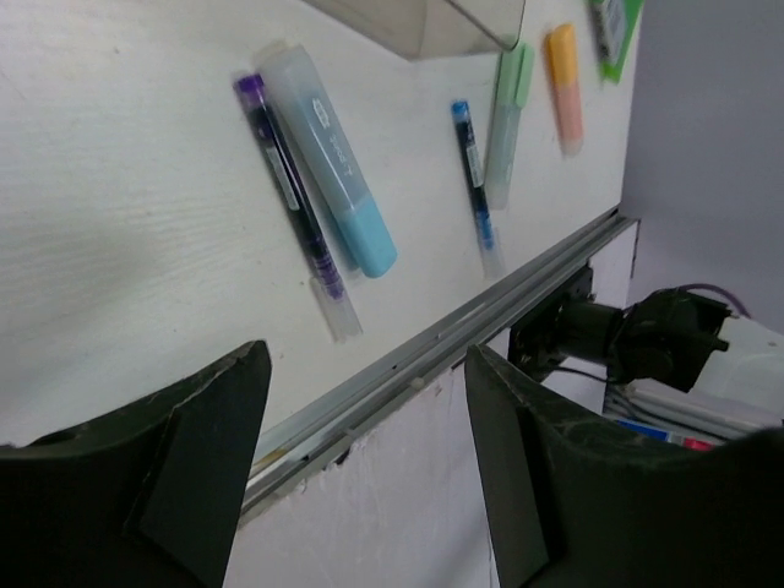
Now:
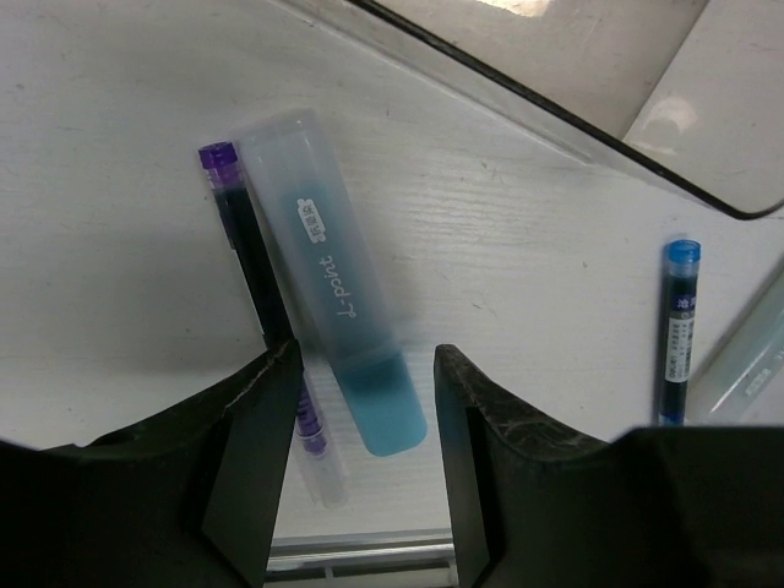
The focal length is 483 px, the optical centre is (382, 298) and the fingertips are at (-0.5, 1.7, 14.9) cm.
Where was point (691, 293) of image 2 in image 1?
[470, 129]
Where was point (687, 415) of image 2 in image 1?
[489, 206]
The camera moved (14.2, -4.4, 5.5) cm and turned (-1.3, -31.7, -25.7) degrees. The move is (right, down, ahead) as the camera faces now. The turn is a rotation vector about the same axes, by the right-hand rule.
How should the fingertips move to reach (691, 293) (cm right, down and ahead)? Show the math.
Match in image 1: (470, 129)
Lens distortion: small
Without the rotation = (470, 129) rotated by (1.3, 31.7, 25.7) degrees = (919, 202)
Shift in x = 919 - 691 = 228 px
Pixels from centre = 919 - 382 = 537 px
Depth = (focal length · move right - pixels from centre · move ahead) / shift = (483 · 14.2 - 537 · 5.5) / 228 = (6858.6 - 2953.5) / 228 = 3905.1 / 228 = 17.1 cm
Right of the camera ≈ 11.1 cm
Down from the camera ≈ -0.2 cm
Offset = (right, down, depth) - fingertips = (11.1, -0.2, 17.1) - (-0.5, 1.7, 14.9) = (11.6, -1.9, 2.2) cm
Between the fingers? no
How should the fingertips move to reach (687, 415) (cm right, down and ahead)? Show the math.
Match in image 1: (489, 206)
Lens distortion: small
Without the rotation = (489, 206) rotated by (1.3, 31.7, 25.7) degrees = (894, 311)
Shift in x = 894 - 687 = 207 px
Pixels from centre = 894 - 382 = 512 px
Depth = (focal length · move right - pixels from centre · move ahead) / shift = (483 · 14.2 - 512 · 5.5) / 207 = (6858.6 - 2816) / 207 = 4042.6 / 207 = 19.5 cm
Right of the camera ≈ 12.5 cm
Down from the camera ≈ 4.8 cm
Offset = (right, down, depth) - fingertips = (12.5, 4.8, 19.5) - (-0.5, 1.7, 14.9) = (13.0, 3.1, 4.6) cm
Between the fingers? no
